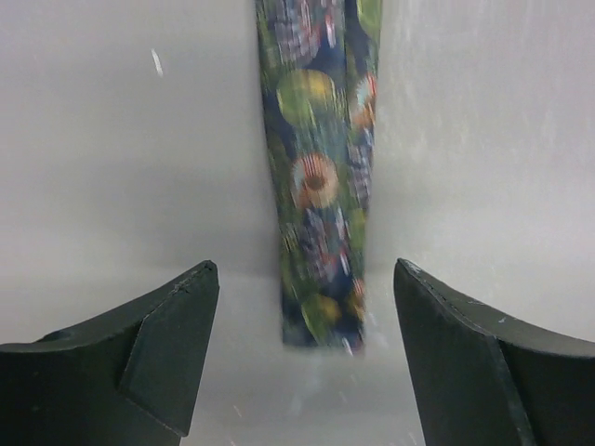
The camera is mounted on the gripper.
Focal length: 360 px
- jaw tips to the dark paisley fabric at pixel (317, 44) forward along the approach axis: 2.5 inches.
